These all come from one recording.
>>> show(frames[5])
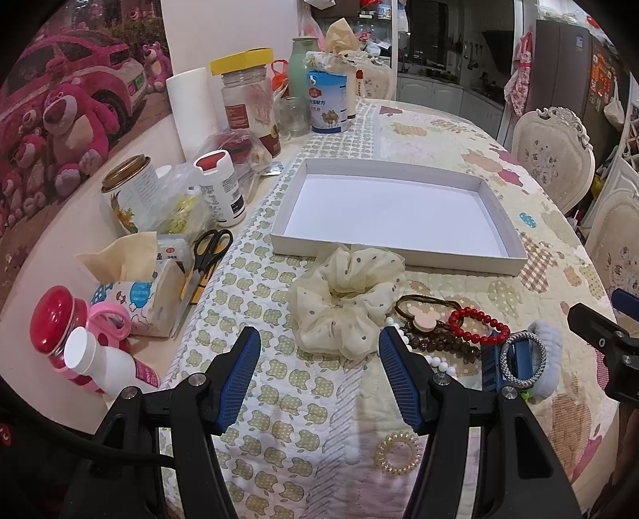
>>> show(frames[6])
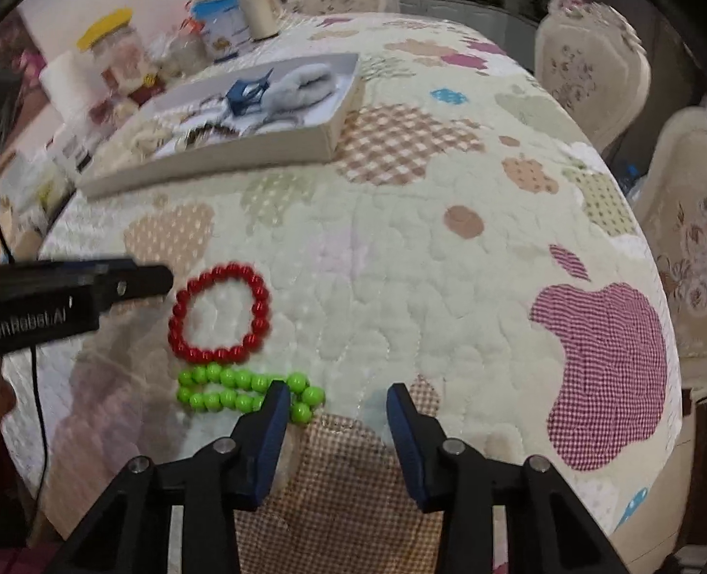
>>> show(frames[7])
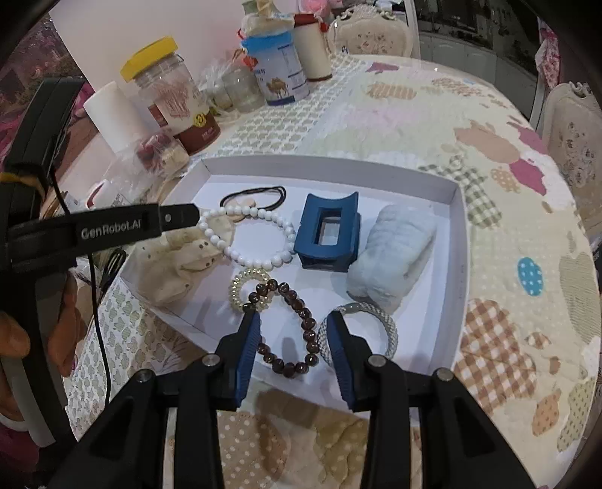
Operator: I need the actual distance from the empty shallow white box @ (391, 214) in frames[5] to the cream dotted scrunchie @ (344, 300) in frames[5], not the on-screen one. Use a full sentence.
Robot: The straight-line distance between the empty shallow white box @ (391, 214) in frames[5] and the cream dotted scrunchie @ (344, 300) in frames[5] is 17.9 cm.
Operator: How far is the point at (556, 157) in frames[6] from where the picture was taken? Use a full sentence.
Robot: Seen from the camera, the point at (556, 157) in frames[6] lies at a depth of 20.6 cm.
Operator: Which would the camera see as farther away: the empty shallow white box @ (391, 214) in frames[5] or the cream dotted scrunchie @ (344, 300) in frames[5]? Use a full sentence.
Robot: Of the empty shallow white box @ (391, 214) in frames[5] and the cream dotted scrunchie @ (344, 300) in frames[5], the one sitting further away is the empty shallow white box.
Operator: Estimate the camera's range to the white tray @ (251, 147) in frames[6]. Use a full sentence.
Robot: The image puts the white tray @ (251, 147) in frames[6] at a depth of 19.9 cm.
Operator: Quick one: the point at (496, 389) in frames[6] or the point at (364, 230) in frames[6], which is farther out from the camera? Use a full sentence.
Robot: Looking at the point at (364, 230) in frames[6] and the point at (496, 389) in frames[6], the one further back is the point at (364, 230) in frames[6].
